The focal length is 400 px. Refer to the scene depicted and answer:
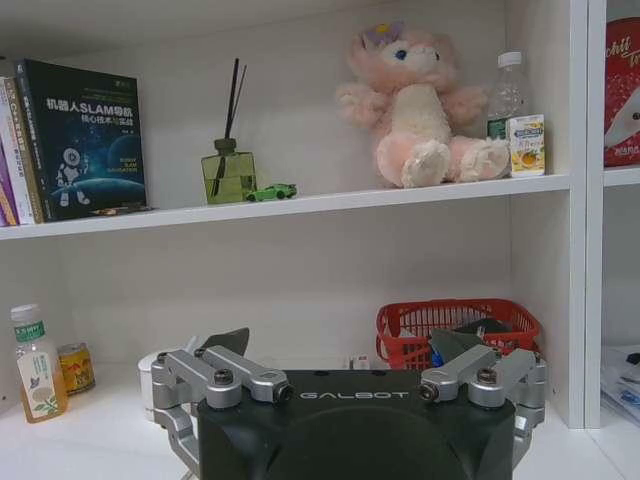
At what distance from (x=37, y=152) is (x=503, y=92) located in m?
0.29

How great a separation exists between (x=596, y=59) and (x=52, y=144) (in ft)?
1.03

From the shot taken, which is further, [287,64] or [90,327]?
[90,327]

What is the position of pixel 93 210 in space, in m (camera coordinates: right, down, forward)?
(-0.163, -0.024, 0.280)

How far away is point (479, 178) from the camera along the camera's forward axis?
0.695ft

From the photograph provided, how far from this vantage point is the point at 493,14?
26.0 cm

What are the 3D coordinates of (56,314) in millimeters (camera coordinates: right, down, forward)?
(-230, 61, 339)

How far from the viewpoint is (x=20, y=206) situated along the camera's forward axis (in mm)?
262

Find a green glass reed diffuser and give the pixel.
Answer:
(228,170)

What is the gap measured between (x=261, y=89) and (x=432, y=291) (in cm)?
20.0

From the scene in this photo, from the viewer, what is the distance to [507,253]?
0.29 m

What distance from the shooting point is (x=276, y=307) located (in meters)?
0.33

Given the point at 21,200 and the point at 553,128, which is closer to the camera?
the point at 553,128

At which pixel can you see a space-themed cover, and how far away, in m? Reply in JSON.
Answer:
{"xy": [85, 135], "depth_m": 0.273}

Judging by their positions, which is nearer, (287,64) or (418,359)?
(418,359)

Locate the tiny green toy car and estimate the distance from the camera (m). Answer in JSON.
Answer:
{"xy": [272, 191], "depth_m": 0.242}

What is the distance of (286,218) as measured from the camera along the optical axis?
1.015 ft

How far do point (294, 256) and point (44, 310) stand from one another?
216 mm

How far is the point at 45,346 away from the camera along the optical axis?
0.894 feet

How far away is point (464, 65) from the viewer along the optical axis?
0.874 ft
